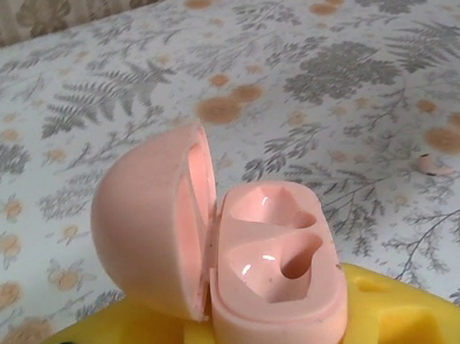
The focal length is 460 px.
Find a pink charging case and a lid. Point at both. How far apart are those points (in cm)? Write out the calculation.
Pink charging case: pixel (271, 273), depth ≈ 7.5 cm
Lid: pixel (154, 220), depth ≈ 6.2 cm
Gap across the image ≈ 2.0 cm
Depth gap = 7.5 - 6.2 = 1.3 cm
Distance = √(gap across the image² + depth gap²) = √(2.0² + 1.3²) = 2.4 cm
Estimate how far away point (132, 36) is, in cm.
57.5
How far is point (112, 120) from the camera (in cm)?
43.7
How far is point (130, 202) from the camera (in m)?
0.065
